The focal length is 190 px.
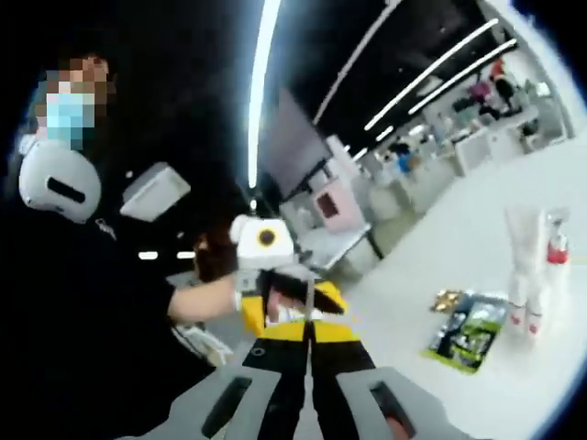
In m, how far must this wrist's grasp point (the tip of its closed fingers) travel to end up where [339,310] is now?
0.071

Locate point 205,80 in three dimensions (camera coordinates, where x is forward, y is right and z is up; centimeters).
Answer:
(143.6, -107.8, 162.0)

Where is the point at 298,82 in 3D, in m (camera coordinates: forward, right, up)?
(2.332, -0.103, 2.234)

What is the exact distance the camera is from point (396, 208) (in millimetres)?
3198

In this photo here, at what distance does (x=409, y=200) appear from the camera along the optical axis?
114.32 inches

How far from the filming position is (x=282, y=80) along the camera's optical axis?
2155 mm

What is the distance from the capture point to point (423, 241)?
610mm

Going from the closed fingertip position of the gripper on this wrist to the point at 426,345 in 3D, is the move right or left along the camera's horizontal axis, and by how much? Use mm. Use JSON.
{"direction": "right", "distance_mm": 202}

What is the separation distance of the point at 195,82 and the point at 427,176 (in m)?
3.091

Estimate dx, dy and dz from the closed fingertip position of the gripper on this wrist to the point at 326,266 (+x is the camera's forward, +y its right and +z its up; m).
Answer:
(0.556, 0.063, -0.077)

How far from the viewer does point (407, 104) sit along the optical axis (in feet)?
10.978

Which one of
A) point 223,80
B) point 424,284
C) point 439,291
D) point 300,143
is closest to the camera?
point 439,291

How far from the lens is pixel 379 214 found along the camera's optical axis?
3.522 m

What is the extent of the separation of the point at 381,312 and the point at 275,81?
2.884 meters

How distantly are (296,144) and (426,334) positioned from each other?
762mm

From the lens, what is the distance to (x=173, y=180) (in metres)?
2.175

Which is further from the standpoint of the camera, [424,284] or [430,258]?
[430,258]

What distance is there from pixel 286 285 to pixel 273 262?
0.038 meters

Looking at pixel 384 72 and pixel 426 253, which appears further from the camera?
pixel 384 72

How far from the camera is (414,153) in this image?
2.648m

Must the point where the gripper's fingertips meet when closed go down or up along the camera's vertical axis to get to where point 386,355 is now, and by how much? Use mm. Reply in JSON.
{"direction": "down", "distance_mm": 186}

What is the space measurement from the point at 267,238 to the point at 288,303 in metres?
0.093

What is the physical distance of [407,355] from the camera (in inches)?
10.17

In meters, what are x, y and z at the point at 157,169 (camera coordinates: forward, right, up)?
(1.891, -1.912, 0.779)

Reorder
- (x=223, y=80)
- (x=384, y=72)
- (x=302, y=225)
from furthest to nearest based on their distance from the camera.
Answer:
(x=302, y=225)
(x=384, y=72)
(x=223, y=80)

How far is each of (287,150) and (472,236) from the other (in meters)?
0.795

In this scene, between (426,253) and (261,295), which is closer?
(261,295)
